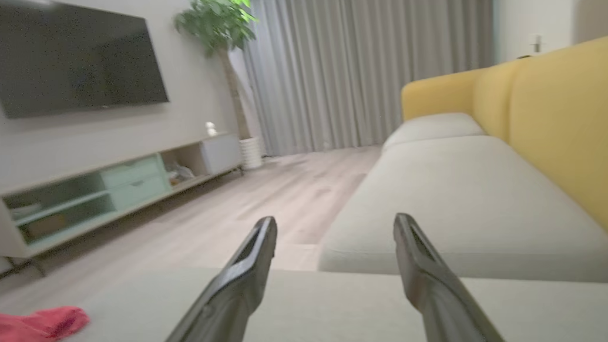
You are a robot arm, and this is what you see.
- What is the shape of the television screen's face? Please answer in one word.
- Rectangular
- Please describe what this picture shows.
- The picture shows a living room viewed from just above a sofa, with a wall-mounted television, a low cabinet, a tall potted plant and grey curtains, and two gripper fingers in the foreground.
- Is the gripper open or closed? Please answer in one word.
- Open
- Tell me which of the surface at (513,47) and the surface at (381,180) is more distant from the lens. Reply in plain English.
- Of the two, the surface at (513,47) and the surface at (381,180), the farther is the surface at (513,47).
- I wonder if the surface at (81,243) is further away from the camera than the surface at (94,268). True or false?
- true
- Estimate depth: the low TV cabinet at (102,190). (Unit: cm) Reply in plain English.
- In this image, the depth of the low TV cabinet at (102,190) is roughly 207 centimetres.
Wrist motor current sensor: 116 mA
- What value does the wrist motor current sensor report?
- The wrist motor current sensor reports 116 mA.
